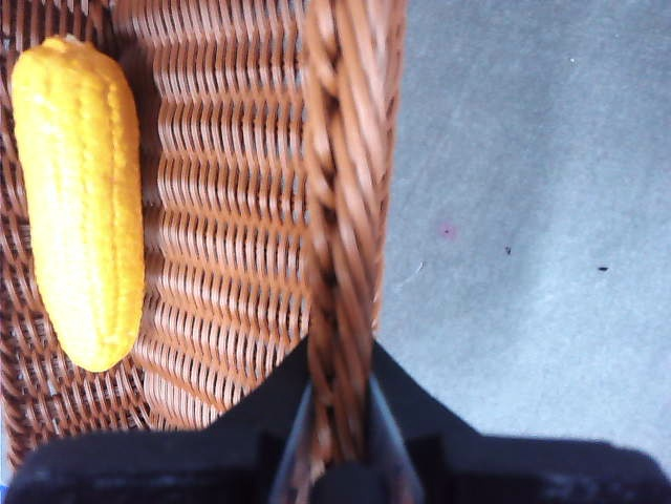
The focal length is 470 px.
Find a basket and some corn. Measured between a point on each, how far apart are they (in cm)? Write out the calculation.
Basket: at (346, 210), depth ~ 9.3 cm
Corn: at (79, 201), depth ~ 18.5 cm
Offset across the image ~ 10.4 cm
Depth offset = 18.5 - 9.3 = 9.2 cm
Total distance = sqrt(offset across the image**2 + depth offset**2) = sqrt(10.4**2 + 9.2**2) = 13.9 cm
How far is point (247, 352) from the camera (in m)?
0.187
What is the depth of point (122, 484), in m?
0.052
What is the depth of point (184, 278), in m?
0.204
